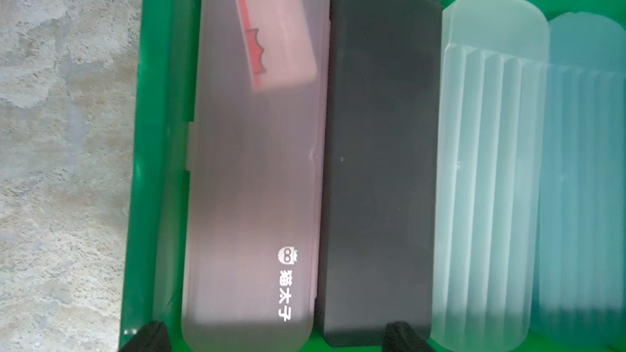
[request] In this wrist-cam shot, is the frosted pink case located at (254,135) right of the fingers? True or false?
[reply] false
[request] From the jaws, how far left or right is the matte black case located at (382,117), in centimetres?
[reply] Best guess: 6.0 cm right.
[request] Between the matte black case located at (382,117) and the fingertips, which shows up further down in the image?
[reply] In the image, the fingertips appear further down.
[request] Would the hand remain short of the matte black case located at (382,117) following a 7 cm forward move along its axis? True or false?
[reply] true
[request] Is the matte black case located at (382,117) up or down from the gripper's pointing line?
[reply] The gripper should go up.
